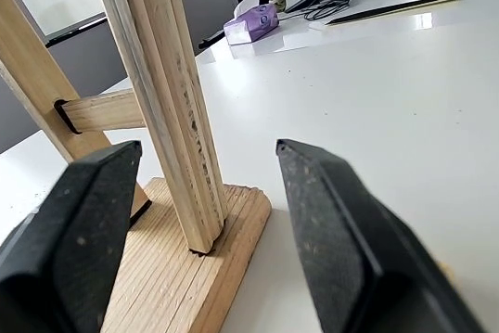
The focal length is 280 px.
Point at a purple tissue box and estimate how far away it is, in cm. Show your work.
Pixel: (253, 24)
Endpoints: (227, 37), (276, 13)
Apparent size = sqrt((276 - 227)**2 + (37 - 13)**2) = 55 px
True size ~ 14.6 cm
Distance = focal length * true size / apparent size = 280 * 14.6 / 55 = 74.3 cm
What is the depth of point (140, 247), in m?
0.222
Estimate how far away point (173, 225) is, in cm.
22.7
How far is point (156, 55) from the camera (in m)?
0.128
